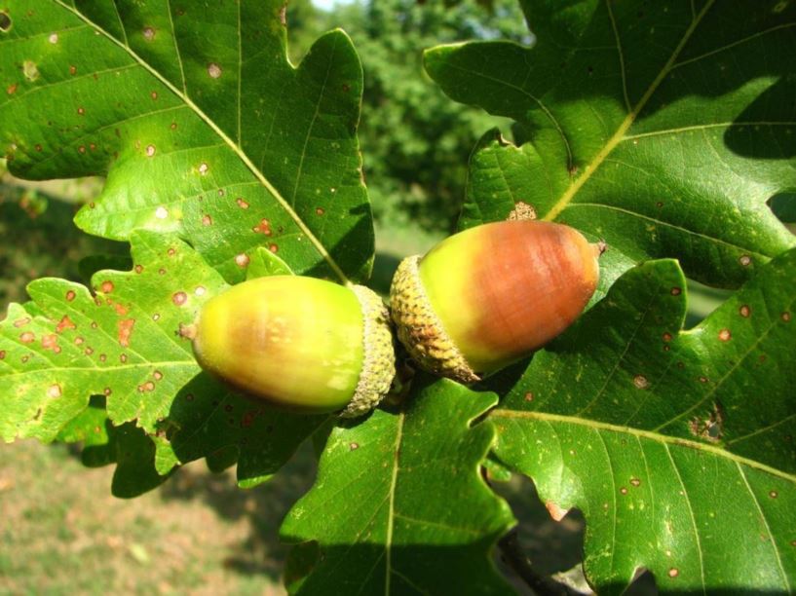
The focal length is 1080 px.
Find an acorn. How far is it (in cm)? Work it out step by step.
Pixel: (491, 296)
Opposite edges: (398, 333), (602, 249)
Size in the image = sqrt((602 - 398)^2 + (333 - 249)^2) = 221 px
Actual size ≈ 2.8 cm
Depth = focal length * actual size / size in the image = 1080 * 2.8 / 221 = 13.7 cm
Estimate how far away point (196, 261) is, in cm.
15.4
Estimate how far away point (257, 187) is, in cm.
15.6
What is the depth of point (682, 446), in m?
0.138
